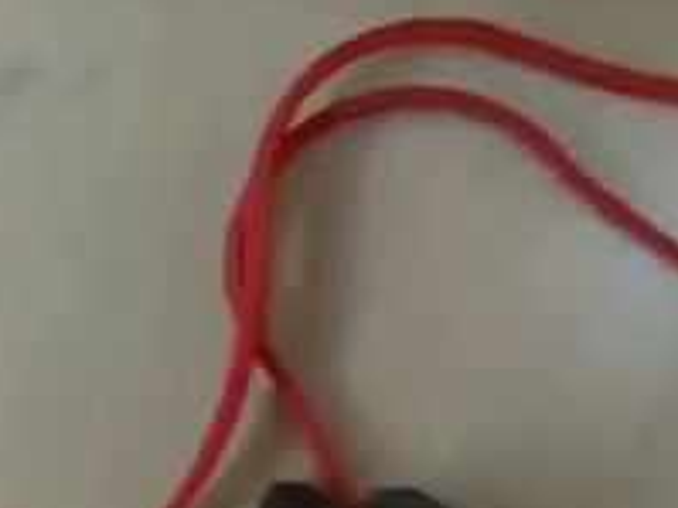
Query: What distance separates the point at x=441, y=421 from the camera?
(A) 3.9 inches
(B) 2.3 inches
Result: (A)
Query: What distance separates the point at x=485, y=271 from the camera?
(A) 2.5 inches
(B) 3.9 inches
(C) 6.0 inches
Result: (B)
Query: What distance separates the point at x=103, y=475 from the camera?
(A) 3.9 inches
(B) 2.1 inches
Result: (A)
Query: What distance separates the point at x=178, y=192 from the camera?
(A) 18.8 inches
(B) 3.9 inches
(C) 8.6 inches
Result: (B)
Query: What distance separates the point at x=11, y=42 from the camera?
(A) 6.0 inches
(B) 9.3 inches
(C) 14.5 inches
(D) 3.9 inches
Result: (D)
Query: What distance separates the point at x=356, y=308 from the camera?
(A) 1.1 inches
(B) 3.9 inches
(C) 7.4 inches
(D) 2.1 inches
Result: (B)
